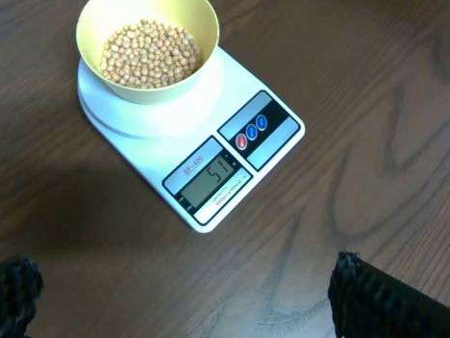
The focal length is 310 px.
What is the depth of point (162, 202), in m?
0.295
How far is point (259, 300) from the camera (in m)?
0.269
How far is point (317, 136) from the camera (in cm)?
32.2
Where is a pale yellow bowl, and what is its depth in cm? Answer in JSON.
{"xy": [115, 9], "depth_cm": 28.8}
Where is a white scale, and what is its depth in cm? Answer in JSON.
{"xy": [203, 143], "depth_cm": 29.3}
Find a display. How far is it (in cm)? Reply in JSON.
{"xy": [218, 170], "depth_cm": 28.8}
